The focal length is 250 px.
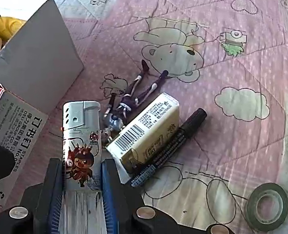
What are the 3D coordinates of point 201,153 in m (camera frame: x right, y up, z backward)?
(0.062, -0.038, -0.254)

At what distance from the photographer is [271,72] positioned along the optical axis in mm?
291

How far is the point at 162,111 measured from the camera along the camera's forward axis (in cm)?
22.0

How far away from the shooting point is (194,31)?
34.2 centimetres

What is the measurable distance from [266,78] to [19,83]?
11.59 inches

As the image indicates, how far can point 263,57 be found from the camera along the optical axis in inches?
11.98

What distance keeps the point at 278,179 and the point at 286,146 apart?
1.55 inches

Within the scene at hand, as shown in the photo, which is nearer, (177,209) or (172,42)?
(177,209)

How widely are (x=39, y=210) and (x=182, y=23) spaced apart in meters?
0.340

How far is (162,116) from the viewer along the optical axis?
0.217 meters

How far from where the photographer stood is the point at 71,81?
310 mm

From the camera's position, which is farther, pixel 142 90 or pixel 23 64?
pixel 142 90

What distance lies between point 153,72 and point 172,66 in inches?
1.06

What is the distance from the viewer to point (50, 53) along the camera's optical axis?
25.7 cm

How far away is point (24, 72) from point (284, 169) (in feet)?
0.975

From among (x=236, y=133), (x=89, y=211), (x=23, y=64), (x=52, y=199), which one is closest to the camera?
(x=52, y=199)

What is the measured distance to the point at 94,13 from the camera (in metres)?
0.395

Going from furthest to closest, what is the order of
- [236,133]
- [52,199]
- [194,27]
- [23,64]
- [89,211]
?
1. [194,27]
2. [236,133]
3. [23,64]
4. [89,211]
5. [52,199]

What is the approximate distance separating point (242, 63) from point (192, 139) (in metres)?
0.130

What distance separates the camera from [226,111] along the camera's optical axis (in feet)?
0.899

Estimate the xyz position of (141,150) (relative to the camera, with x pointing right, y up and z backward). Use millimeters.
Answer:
(-1, -30, -217)

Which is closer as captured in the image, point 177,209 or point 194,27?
point 177,209

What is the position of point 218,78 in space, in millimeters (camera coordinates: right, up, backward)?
(96, 46, -297)
